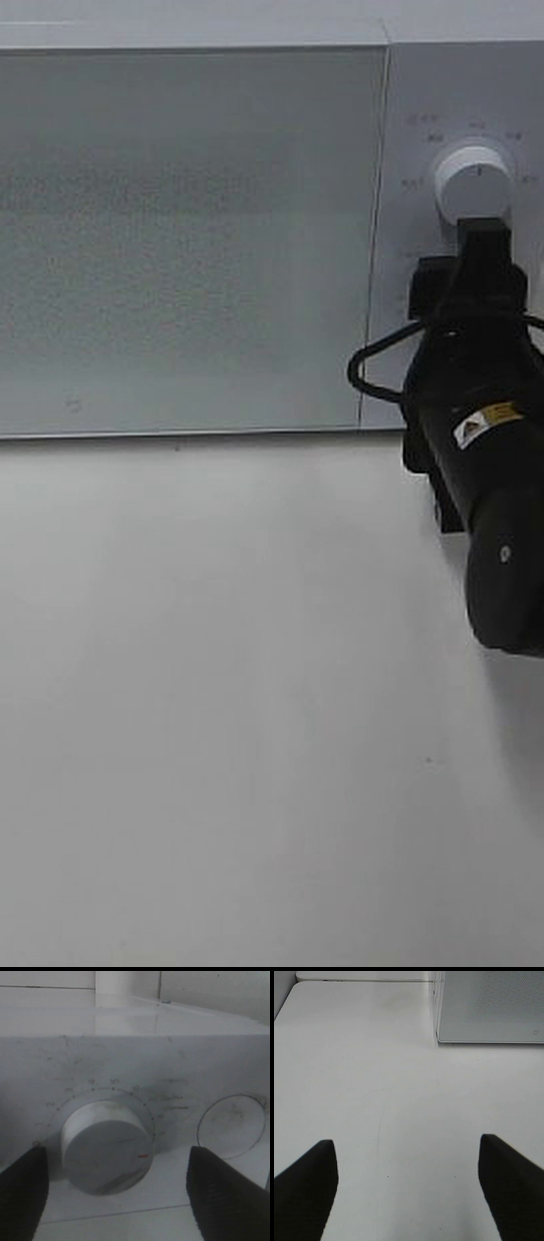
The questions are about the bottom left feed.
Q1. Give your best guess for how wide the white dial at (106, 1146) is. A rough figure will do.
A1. I'd estimate 4 centimetres.

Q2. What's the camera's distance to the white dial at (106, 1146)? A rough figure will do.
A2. I'd estimate 11 centimetres.

